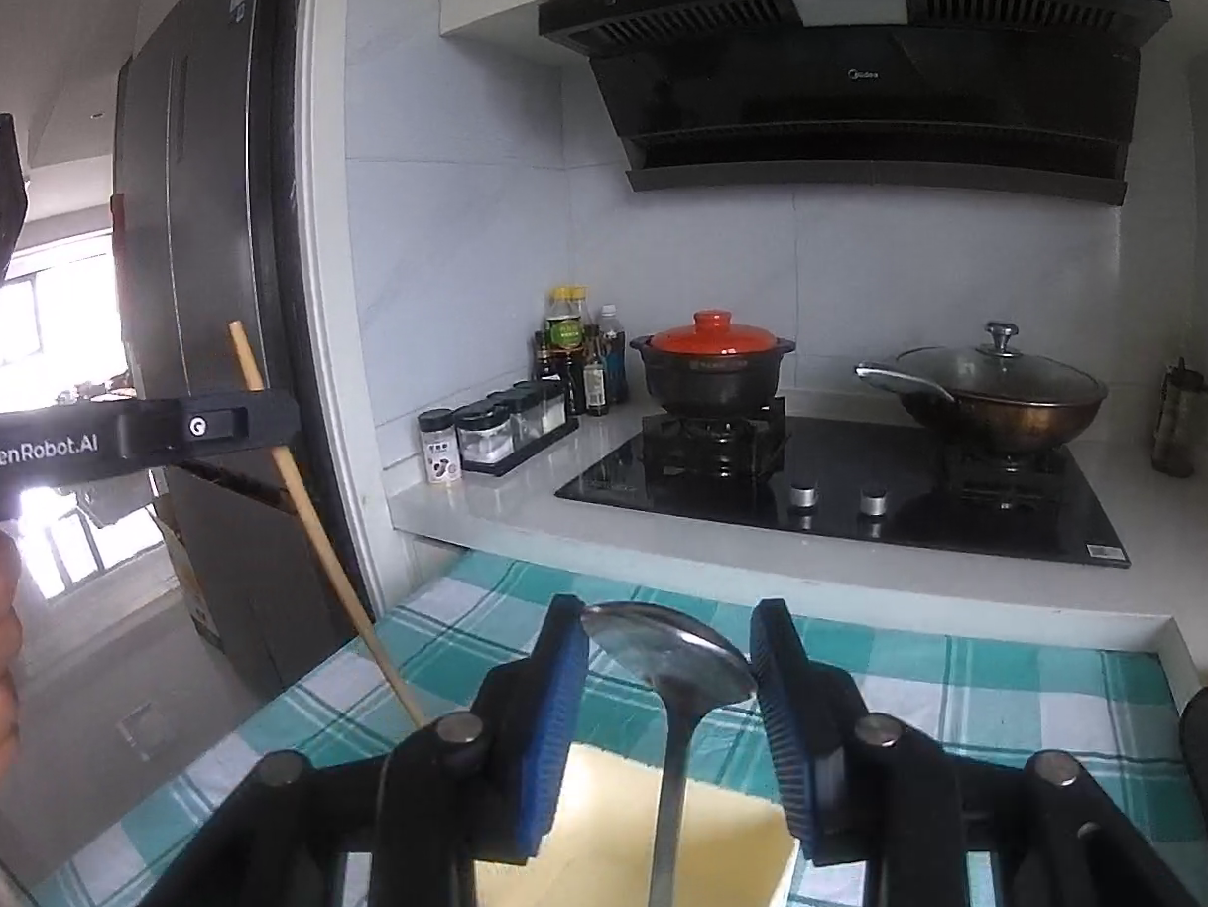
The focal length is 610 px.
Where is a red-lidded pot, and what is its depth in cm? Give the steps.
Position in the image: (717, 366)
Opposite edges: (650, 392), (784, 339)
Size in pixels = sqrt((784 - 650)**2 + (392 - 339)**2) = 144 px
True size ~ 21.7 cm
Depth = focal length * true size / size in pixels = 610 * 21.7 / 144 = 91.9 cm
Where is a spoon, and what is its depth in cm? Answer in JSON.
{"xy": [695, 671], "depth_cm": 11.7}
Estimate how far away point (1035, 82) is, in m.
0.66
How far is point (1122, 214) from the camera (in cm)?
79.8
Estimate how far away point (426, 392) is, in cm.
92.2
